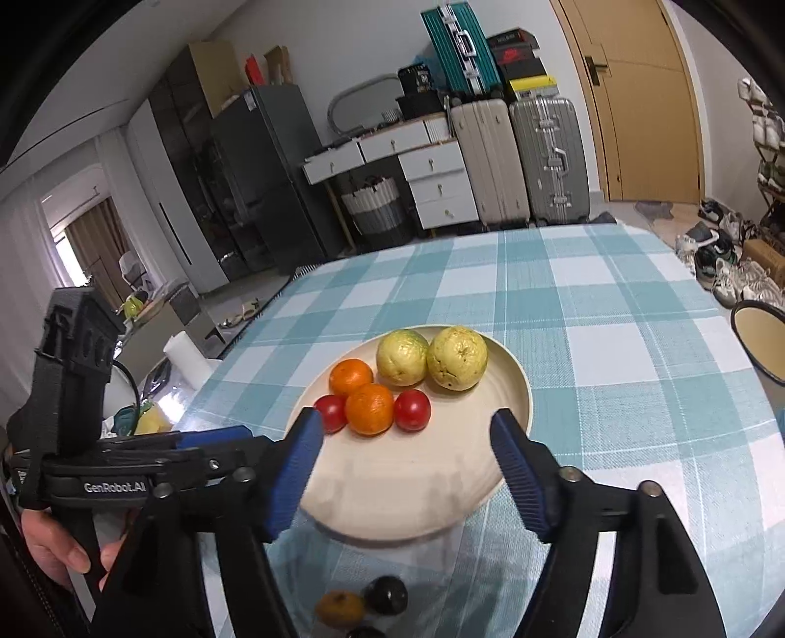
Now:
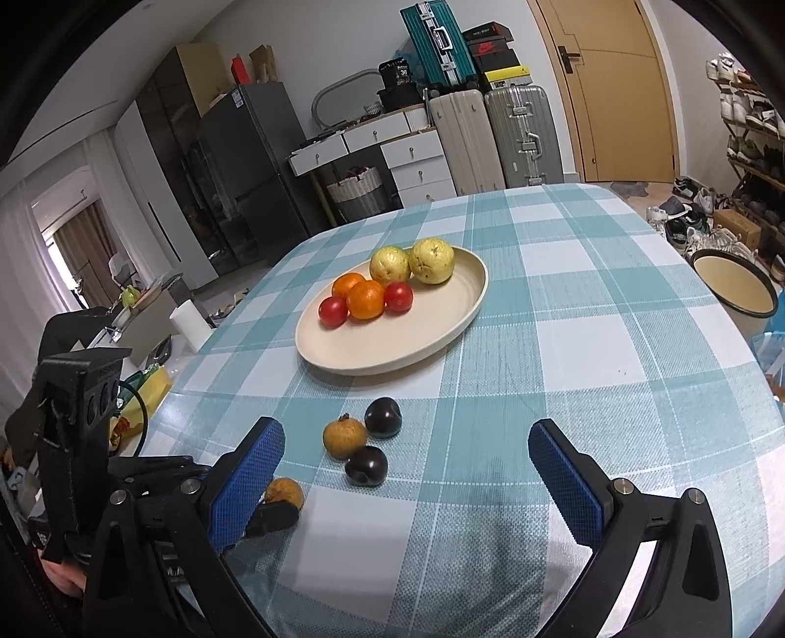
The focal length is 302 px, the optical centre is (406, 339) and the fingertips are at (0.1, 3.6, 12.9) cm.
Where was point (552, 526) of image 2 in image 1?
out of view
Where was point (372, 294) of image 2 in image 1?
[377, 407]
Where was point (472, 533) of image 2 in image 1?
out of view
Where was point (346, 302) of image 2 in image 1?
[346, 406]
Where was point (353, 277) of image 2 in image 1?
[355, 367]
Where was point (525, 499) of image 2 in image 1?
out of view
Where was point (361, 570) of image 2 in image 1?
out of view
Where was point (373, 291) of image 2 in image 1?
[378, 403]
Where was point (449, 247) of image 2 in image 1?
[481, 343]
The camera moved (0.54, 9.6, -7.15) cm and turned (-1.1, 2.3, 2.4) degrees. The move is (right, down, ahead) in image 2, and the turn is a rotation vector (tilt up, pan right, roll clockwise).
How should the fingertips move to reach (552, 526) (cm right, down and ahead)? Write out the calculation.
Match in image 1: out of view, so can't triangulate
Depth ≈ 12.3 cm
Right of the camera ≈ 7.7 cm
Down from the camera ≈ 9.9 cm
Offset = (right, down, depth) - fingertips = (7.7, 9.9, 12.3) - (0.1, 3.6, 12.9) = (7.6, 6.3, -0.6) cm
Between the fingers? no
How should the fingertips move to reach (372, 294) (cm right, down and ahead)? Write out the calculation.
Match in image 1: (377, 407)
Lens distortion: small
Corrected for the turn = (377, 407) rotated by (1.1, -2.3, -2.4) degrees = (368, 403)
Parallax in y = 403 - 294 = 109 px
Pixels from centre = 403 - 339 = 64 px
Depth = (focal length × move down - pixels from centre × move ahead) / parallax = (302 × 9.6 - 64 × (-7.15)) / 109 = (2899.2 - (-457.6)) / 109 = 3356.8 / 109 = 30.8 cm
Right of the camera ≈ -3.6 cm
Down from the camera ≈ -4.7 cm
Offset = (right, down, depth) - fingertips = (-3.6, -4.7, 30.8) - (0.1, 3.6, 12.9) = (-3.7, -8.3, 17.9) cm
Between the fingers? no
